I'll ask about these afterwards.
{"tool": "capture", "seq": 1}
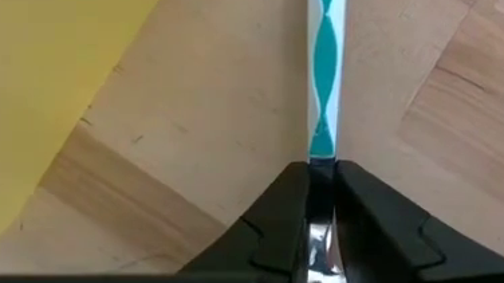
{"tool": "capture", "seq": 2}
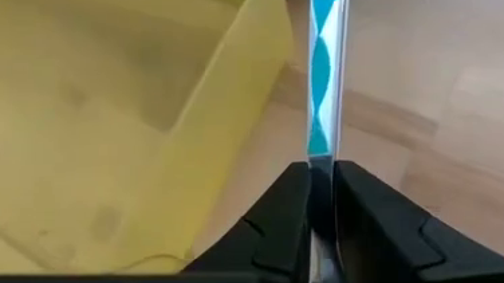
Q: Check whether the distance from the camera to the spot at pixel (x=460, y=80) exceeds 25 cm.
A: no
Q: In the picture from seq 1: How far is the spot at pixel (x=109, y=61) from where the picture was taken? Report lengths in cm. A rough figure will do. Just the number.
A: 12
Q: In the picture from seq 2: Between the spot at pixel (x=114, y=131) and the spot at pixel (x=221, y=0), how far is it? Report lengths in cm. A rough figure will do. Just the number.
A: 9
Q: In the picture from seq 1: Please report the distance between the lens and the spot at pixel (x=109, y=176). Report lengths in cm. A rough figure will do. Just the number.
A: 12
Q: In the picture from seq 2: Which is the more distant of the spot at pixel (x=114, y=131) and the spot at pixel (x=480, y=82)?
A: spot at pixel (x=114, y=131)
